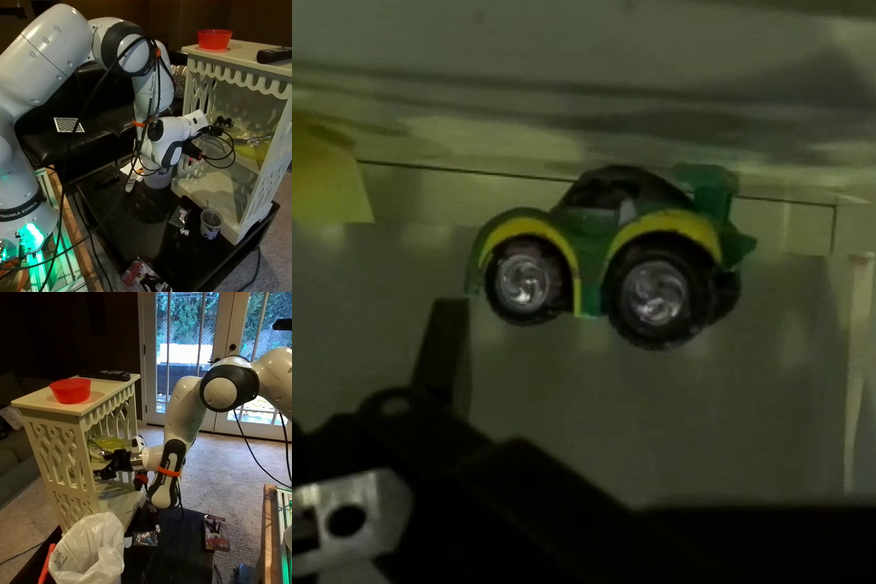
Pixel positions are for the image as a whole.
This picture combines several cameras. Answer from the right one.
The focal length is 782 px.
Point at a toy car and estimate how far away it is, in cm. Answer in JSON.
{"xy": [599, 239], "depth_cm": 21.4}
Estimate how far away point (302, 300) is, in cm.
32.2
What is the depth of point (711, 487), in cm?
33.9
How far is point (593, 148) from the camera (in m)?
0.195
